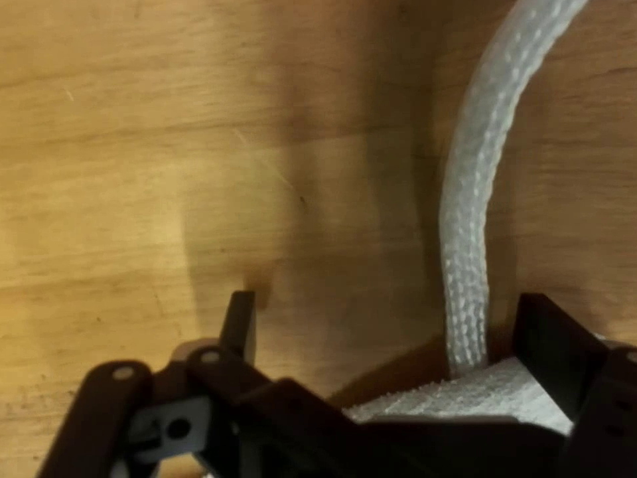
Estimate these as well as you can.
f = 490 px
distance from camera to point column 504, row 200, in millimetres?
159 mm
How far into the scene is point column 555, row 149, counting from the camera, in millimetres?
153 mm
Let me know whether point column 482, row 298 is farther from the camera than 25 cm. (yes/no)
no
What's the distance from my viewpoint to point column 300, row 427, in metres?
0.083 m
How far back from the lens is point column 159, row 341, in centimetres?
17.9 cm
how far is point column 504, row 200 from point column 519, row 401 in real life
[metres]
0.066 m
